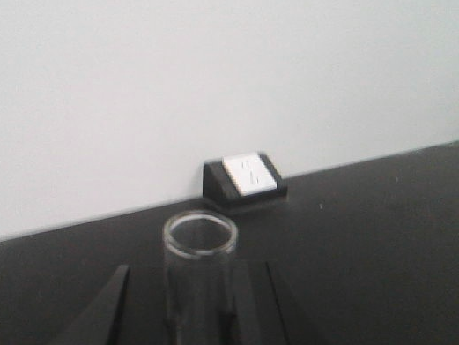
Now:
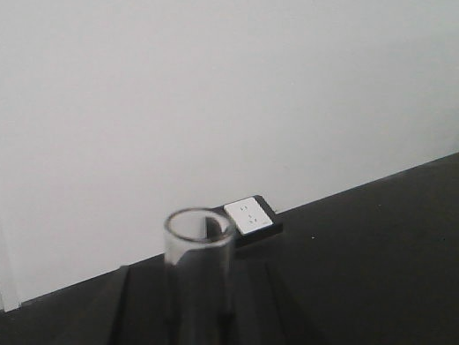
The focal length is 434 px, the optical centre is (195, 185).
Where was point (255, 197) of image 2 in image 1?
[259, 153]
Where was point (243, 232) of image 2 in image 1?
[243, 193]
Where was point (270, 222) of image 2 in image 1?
[274, 186]
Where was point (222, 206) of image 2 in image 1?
[220, 160]
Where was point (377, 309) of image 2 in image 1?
[400, 290]
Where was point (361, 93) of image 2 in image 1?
[388, 51]
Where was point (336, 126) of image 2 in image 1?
[357, 86]
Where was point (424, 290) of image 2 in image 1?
[454, 274]
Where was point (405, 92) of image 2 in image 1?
[434, 58]
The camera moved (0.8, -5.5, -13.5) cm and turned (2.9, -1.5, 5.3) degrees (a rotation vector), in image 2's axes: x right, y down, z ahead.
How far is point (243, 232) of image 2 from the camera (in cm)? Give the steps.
Match in image 1: (243, 193)
Lens distortion: small
Corrected for the turn = (243, 193) rotated by (-2.9, 1.5, -5.3) degrees = (256, 210)
Shift in y = 210 - 232 = -22 px
Pixels from centre = 210 - 185 = 25 px
Depth = (focal length * move down - pixels from centre * move ahead) / shift = (434 * (-5.5) - 25 * (-13.5)) / (-22) = (-2387 - (-337.5)) / (-22) = -2049.5 / (-22) = 93.2 cm
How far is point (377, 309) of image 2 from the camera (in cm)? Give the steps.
Match in image 1: (400, 290)
Lens distortion: small
Corrected for the turn = (400, 290) rotated by (-2.9, 1.5, -5.3) degrees = (427, 295)
Shift in x = 427 - 377 = 50 px
Pixels from centre = 427 - 195 = 232 px
Depth = (focal length * move right - pixels from centre * move ahead) / shift = (434 * 0.8 - 232 * (-13.5)) / 50 = (347.2 - (-3132)) / 50 = 3479.2 / 50 = 69.6 cm
